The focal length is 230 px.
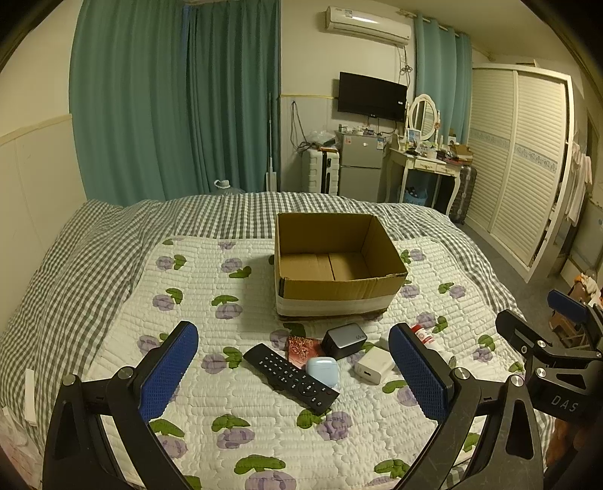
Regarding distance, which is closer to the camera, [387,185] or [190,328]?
[190,328]

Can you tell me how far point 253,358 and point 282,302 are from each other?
3.93 inches

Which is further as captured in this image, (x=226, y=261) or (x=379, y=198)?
(x=379, y=198)

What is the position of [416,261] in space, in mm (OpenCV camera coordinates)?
(311, 9, 524)

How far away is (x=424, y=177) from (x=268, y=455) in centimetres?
275.4

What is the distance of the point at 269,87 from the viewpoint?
6.054ft

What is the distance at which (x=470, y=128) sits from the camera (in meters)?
1.834

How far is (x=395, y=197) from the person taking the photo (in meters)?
2.315

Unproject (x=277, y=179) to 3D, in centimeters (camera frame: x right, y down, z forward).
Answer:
(-15.5, -83.5, 239.4)

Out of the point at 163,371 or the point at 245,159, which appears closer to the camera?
the point at 163,371

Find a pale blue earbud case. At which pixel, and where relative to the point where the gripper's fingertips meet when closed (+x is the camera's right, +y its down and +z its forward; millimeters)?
(322, 369), offset (43, 126, 174)

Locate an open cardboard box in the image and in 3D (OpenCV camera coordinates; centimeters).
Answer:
(339, 264), at (10.7, 1.5, 52.1)

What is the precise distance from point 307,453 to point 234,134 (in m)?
2.484

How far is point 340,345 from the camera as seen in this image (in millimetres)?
333

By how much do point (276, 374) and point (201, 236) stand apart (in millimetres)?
409

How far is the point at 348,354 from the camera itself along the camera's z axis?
0.353m

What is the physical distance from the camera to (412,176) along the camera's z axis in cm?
216.3

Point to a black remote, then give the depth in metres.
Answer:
[290,374], 0.293 metres

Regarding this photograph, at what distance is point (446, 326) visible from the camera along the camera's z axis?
1.221 ft

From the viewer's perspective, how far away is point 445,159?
1787 mm
